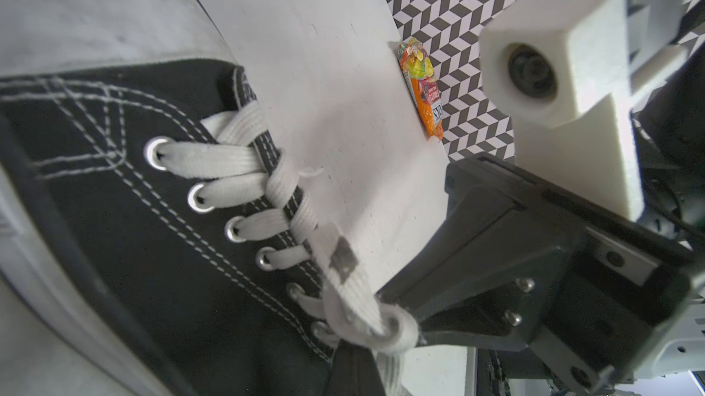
Measured sideways from the fingers, the position of the colourful candy bag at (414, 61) is 123 mm to the right.
The straight-line distance between the gripper tips and the shoe is 79 mm.
Measured along the approach axis, the fingertips are short of the colourful candy bag by 400 mm.
